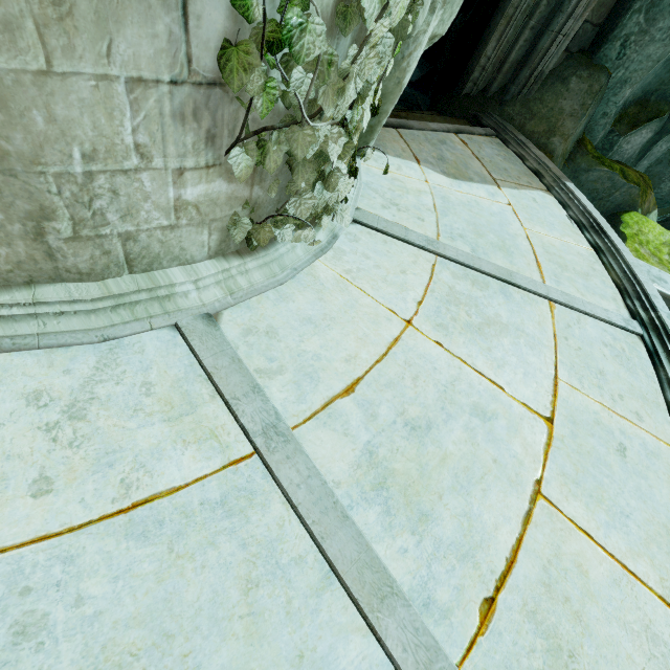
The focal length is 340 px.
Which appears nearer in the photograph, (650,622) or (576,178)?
(650,622)

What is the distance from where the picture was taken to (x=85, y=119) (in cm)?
138

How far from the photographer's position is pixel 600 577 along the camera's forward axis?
2.15 meters

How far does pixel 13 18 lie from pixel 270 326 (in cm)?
177

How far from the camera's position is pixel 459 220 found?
4234 mm

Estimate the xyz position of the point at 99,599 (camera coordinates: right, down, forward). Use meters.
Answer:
(-0.99, 1.12, 1.41)

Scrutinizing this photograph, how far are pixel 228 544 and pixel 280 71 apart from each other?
7.70ft

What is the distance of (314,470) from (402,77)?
3.72 metres

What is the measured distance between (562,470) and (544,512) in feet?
1.38

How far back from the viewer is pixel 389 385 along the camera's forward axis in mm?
2484

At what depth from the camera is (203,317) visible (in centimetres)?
228

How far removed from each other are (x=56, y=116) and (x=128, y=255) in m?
0.80

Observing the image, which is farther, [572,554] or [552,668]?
[572,554]

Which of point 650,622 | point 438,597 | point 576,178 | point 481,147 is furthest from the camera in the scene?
point 576,178

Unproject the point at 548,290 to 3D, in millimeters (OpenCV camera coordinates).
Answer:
(2459, -514, 3867)

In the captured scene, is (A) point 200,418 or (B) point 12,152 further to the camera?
(A) point 200,418

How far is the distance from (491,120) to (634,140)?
326 cm

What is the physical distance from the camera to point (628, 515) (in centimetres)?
249

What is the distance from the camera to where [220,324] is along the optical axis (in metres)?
2.34

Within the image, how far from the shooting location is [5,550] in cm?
141

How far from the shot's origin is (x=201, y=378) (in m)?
2.08

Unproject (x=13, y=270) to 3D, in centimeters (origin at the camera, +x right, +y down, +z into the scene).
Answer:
(-172, -34, 179)

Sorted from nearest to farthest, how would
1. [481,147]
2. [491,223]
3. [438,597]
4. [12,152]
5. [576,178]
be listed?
[12,152] < [438,597] < [491,223] < [481,147] < [576,178]
